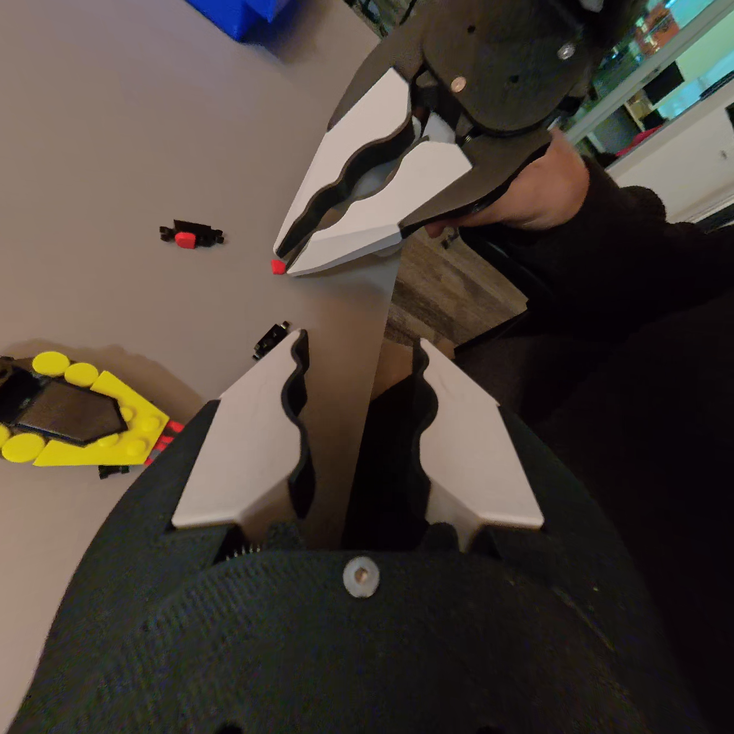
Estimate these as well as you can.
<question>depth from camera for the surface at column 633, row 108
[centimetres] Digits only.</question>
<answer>331.2</answer>
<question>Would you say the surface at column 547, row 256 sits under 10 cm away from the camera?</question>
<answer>No.</answer>
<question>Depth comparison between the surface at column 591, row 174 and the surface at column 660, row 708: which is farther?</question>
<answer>surface at column 591, row 174</answer>
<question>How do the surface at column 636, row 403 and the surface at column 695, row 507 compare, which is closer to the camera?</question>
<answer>surface at column 695, row 507</answer>
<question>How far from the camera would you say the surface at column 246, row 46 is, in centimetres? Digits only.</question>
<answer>22.9</answer>
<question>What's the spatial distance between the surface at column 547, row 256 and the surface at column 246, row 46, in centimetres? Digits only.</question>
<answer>27.4</answer>
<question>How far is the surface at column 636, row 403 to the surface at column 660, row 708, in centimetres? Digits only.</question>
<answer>15.3</answer>
